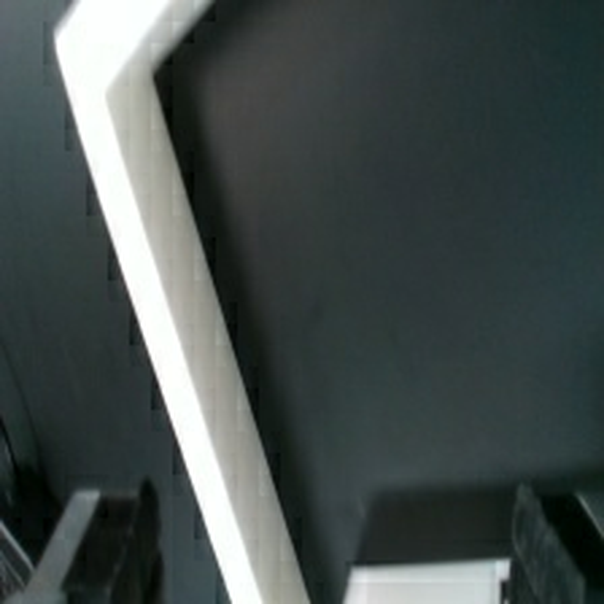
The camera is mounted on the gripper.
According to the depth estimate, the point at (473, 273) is 163 millimeters from the camera.
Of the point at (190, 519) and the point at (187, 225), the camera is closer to the point at (187, 225).
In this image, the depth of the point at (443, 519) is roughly 194 millimeters.
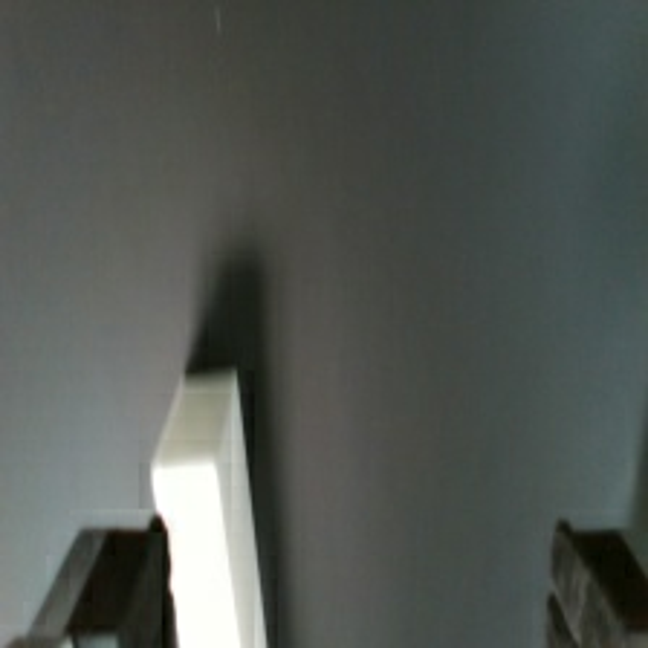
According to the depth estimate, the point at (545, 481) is 176 millimeters from the camera.
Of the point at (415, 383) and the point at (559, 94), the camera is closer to the point at (559, 94).
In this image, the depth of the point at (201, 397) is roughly 158 millimeters.
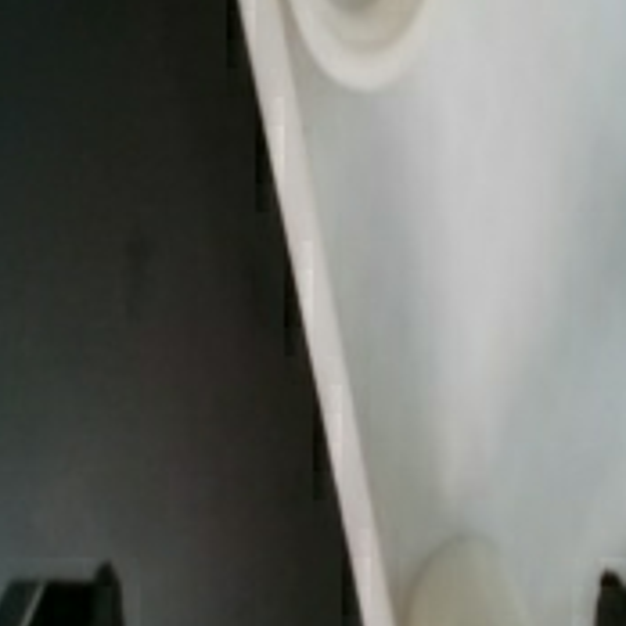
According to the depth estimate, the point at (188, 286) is 149 millimeters from the camera.
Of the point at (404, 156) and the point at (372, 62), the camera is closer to the point at (372, 62).
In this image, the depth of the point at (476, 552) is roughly 160 millimeters.
